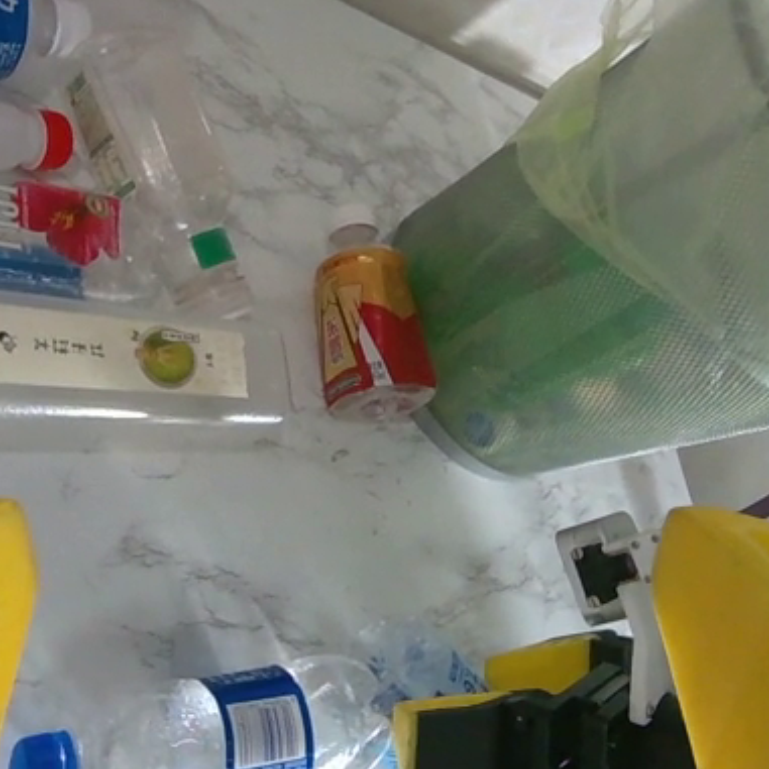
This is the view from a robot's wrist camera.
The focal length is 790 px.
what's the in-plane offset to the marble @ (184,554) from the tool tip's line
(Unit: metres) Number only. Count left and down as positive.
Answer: 0.079, 0.227
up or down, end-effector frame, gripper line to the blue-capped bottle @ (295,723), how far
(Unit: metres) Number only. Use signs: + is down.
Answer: 0.243
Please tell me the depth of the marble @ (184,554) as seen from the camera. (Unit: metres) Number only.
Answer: 0.386
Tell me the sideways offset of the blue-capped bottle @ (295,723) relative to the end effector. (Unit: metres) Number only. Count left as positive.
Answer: 0.020
